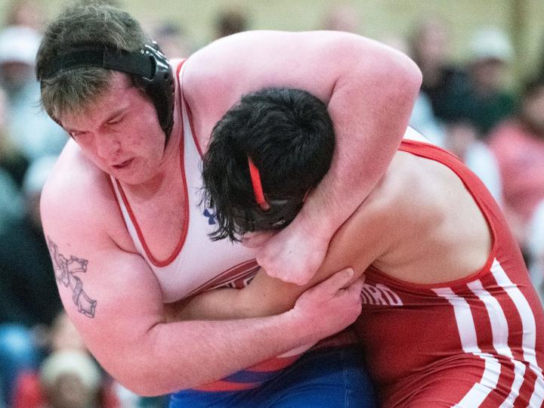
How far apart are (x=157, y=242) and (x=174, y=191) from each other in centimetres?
16

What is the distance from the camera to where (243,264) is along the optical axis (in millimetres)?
6558

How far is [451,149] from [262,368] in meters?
6.81

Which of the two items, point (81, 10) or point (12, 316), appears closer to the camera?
point (81, 10)

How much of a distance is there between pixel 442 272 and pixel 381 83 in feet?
1.93

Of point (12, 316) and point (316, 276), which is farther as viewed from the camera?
point (12, 316)

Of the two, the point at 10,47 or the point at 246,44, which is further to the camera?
the point at 10,47

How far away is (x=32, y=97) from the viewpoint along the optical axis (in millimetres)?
12831

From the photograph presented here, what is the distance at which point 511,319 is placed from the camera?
6.29 meters

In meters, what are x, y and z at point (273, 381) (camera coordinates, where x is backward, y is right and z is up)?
(-6.81, 0.00, -0.57)

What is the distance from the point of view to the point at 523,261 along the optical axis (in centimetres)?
667

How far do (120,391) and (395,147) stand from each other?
5.24 meters

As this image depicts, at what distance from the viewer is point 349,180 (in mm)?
5759

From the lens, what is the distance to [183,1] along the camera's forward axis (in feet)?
52.8

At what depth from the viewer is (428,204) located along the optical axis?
5935 millimetres

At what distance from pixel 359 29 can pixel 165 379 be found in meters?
10.2

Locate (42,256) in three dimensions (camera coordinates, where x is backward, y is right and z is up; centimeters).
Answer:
(-1159, -124, -29)

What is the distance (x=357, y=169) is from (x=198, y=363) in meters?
0.89

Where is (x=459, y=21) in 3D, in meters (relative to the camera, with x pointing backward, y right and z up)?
(-18.15, 1.59, 1.55)

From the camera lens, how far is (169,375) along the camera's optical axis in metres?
6.35

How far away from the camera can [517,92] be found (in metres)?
17.0
